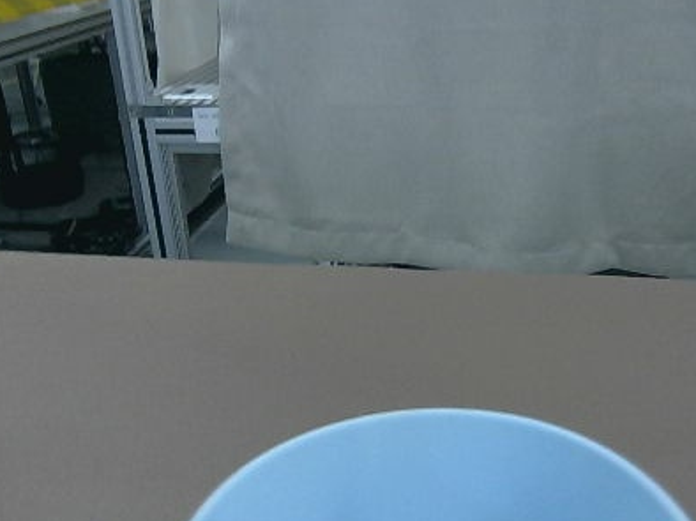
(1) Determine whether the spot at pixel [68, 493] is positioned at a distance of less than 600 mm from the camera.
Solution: yes
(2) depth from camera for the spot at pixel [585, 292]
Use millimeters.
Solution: 462 mm
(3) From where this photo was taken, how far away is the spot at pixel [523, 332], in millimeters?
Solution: 424 mm
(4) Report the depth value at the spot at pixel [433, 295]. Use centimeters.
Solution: 45.6 cm
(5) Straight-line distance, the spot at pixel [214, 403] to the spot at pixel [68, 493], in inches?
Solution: 2.9 in
